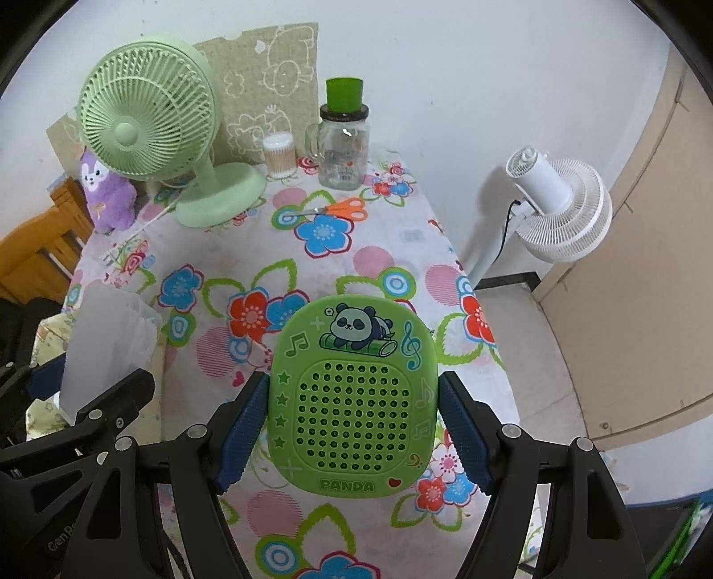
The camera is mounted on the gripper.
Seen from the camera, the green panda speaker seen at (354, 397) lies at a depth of 11 cm.
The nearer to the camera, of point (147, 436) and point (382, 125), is point (147, 436).
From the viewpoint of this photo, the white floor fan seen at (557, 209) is 47 cm away.
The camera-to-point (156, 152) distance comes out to 22 cm.
